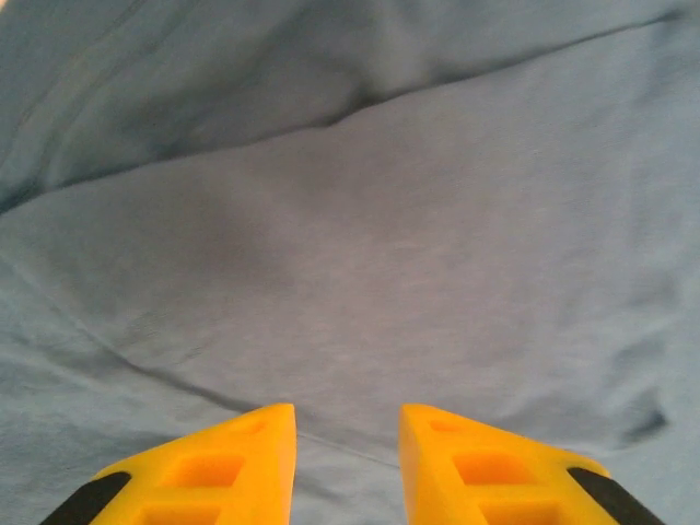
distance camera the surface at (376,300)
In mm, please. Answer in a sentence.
The depth of the surface at (376,300) is 136 millimeters.
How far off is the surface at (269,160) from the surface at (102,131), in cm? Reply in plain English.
Straight-line distance, the surface at (102,131) to the surface at (269,160): 3.8 centimeters.
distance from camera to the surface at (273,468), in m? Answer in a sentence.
From where the picture was taken, the surface at (273,468) is about 0.068 meters away.
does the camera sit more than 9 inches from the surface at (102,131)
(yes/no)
No
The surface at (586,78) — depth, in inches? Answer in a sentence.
Seen from the camera, the surface at (586,78) lies at a depth of 5.2 inches.
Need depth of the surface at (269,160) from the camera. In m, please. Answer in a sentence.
The surface at (269,160) is at a depth of 0.110 meters.
